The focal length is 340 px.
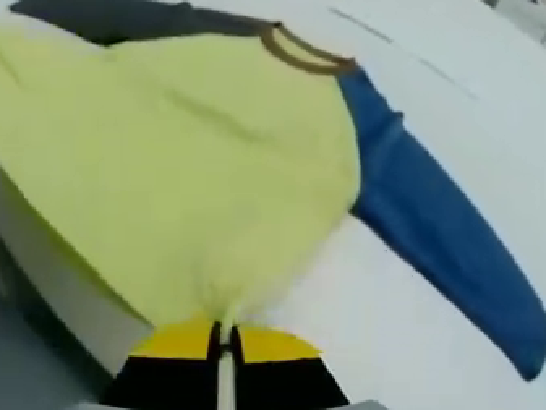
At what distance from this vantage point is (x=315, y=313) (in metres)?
0.263

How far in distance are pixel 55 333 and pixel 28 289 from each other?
0.148 feet

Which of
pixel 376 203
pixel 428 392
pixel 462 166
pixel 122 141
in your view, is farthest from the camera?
pixel 462 166

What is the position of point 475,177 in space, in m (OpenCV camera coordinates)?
(0.253, -0.028, 0.373)

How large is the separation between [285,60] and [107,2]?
306 millimetres

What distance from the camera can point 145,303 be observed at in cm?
23.5

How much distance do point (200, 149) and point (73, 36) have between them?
0.911ft

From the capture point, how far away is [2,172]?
262mm

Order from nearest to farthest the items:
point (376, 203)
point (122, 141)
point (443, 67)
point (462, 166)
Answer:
point (122, 141)
point (376, 203)
point (462, 166)
point (443, 67)

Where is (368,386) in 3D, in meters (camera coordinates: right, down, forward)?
(0.080, 0.145, 0.240)

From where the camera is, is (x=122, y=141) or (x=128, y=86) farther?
(x=128, y=86)

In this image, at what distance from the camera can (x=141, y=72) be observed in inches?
13.79

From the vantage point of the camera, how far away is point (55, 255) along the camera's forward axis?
0.241 meters

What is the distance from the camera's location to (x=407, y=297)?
0.283 meters

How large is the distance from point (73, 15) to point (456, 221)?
58.7 cm

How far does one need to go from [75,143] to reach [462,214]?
404mm

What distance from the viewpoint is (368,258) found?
11.63 inches

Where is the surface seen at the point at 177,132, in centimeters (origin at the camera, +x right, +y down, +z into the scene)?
(-9.2, -7.1, 31.8)

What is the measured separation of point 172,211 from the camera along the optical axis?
276mm

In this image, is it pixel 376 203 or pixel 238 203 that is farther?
pixel 376 203

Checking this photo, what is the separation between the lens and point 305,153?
1.100ft

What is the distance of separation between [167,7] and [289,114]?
272 millimetres
